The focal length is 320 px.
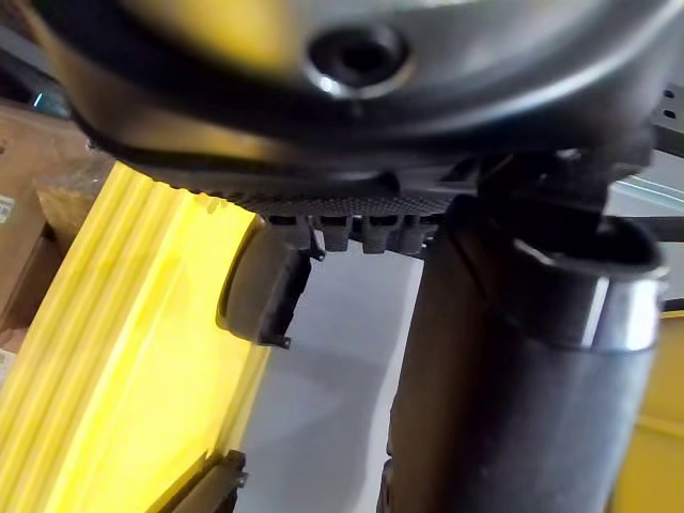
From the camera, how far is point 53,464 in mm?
148

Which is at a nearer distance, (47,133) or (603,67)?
(603,67)

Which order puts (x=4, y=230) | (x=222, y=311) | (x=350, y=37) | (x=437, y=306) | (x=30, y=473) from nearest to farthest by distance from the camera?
(x=350, y=37) → (x=437, y=306) → (x=30, y=473) → (x=222, y=311) → (x=4, y=230)

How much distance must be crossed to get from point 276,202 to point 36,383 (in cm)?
17.5

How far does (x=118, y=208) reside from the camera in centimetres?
16.7

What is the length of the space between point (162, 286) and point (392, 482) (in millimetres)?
163

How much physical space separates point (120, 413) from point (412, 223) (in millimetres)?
191

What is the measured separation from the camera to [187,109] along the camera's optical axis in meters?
0.046

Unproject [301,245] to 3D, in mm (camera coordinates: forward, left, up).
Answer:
(109, 19, 10)

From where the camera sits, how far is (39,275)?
0.354 metres

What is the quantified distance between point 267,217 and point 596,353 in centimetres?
7.9

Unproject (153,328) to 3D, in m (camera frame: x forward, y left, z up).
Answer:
(0.182, 0.115, -0.031)

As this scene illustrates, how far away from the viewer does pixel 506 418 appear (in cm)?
4.7

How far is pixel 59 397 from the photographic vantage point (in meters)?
0.152

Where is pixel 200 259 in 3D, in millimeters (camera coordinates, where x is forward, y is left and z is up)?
(212, 104, 10)

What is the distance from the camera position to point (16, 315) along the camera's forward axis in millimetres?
338

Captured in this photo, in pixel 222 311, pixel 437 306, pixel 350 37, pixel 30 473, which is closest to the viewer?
pixel 350 37

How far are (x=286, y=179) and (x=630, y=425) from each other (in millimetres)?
67

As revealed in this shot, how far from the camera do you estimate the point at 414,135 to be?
0.047 meters

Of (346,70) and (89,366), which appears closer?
(346,70)

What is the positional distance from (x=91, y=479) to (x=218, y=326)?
13.6cm

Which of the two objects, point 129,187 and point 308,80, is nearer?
point 308,80

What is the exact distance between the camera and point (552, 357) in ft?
0.144
